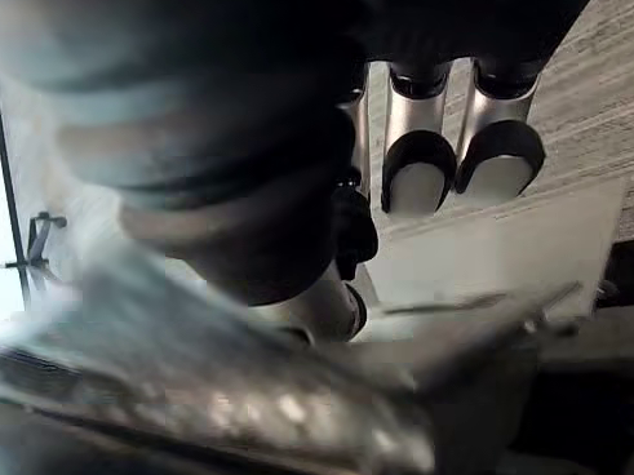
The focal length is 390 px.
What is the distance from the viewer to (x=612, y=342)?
15.6 centimetres

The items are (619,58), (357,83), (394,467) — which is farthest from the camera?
(619,58)

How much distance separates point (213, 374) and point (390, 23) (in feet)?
0.310

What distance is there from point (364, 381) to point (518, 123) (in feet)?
0.295

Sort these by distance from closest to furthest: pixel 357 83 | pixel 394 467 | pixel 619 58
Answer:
pixel 357 83 < pixel 394 467 < pixel 619 58

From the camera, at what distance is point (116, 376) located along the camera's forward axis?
0.121 meters

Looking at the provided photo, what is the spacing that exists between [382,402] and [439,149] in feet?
0.262

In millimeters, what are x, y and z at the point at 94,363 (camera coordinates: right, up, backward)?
(-69, -39, -123)

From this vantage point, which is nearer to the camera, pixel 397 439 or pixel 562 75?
pixel 397 439

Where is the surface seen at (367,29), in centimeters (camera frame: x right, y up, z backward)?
(0.8, 3.4, -6.4)

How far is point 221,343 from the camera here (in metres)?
0.106

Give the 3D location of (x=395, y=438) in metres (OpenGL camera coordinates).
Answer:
(0.020, -0.052, -0.102)

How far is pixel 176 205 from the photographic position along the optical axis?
0.221 feet

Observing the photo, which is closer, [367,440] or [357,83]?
[357,83]

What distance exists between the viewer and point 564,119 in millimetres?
541

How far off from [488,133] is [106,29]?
10.9cm

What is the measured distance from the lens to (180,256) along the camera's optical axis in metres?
0.076

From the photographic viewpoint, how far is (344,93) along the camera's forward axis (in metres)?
0.065

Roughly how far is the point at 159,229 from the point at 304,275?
0.101 ft

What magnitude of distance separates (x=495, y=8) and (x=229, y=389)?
10.4 cm

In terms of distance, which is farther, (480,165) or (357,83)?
(480,165)

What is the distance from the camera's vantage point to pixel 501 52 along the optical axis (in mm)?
80

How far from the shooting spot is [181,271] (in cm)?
10.5
